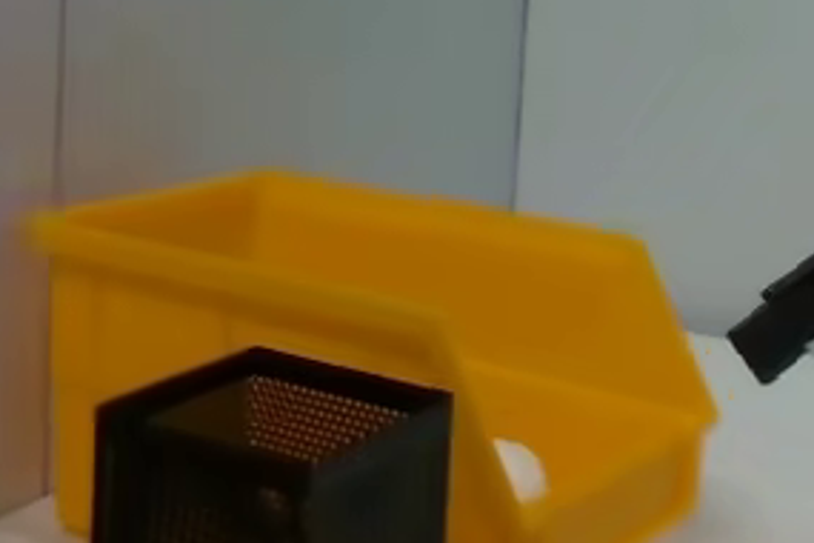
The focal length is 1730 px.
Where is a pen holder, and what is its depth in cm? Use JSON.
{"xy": [269, 484], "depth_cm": 43.5}
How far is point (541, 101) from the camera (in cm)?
101.9
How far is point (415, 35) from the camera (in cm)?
90.7
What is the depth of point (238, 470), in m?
0.440
